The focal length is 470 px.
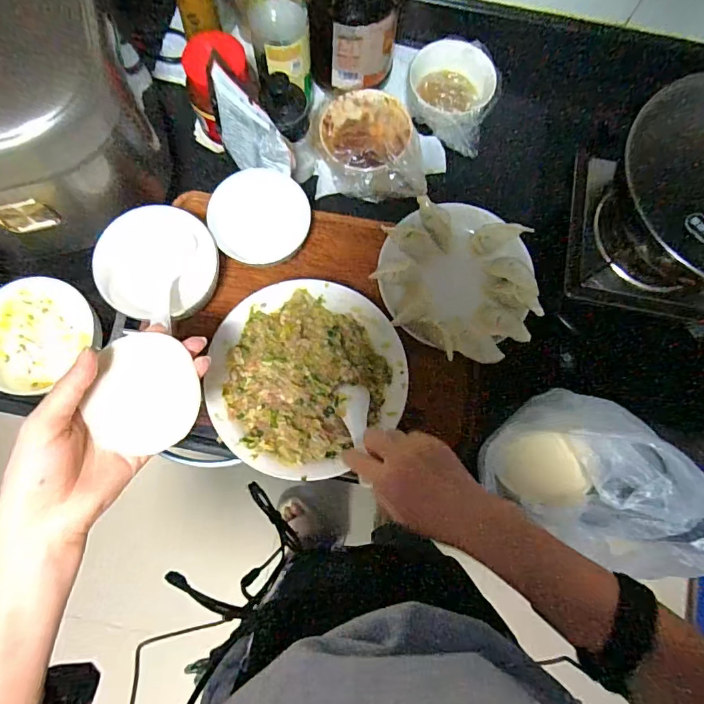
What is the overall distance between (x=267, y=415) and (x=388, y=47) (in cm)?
48.2

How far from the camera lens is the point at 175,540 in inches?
54.14

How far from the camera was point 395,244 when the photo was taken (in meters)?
0.550

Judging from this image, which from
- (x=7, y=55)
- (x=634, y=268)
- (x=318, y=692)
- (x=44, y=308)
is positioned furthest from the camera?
(x=634, y=268)

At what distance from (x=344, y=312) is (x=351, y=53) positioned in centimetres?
33.0

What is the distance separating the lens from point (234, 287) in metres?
0.567

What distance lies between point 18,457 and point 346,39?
0.550 metres

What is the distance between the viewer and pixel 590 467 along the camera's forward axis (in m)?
0.507

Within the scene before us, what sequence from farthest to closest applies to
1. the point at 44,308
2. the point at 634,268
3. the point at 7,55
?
1. the point at 634,268
2. the point at 44,308
3. the point at 7,55

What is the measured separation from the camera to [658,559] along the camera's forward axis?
0.473m

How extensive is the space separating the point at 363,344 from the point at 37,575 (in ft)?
1.112

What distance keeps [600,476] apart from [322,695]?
38.1 cm

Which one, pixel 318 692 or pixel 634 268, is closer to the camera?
pixel 318 692

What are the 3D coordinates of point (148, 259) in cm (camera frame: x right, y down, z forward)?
(-22.5, -10.3, 52.2)

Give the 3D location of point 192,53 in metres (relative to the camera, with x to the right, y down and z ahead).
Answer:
(-0.182, -0.341, 0.538)

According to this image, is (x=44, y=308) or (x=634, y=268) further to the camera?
(x=634, y=268)

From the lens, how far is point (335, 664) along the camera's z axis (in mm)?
278

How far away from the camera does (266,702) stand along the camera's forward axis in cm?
25.3

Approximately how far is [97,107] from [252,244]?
0.621 ft

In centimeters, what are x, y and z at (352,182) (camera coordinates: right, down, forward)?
(0.0, -19.9, 55.2)

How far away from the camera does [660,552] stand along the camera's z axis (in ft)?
1.548

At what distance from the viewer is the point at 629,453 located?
0.488 m

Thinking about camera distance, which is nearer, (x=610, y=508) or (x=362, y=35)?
(x=610, y=508)
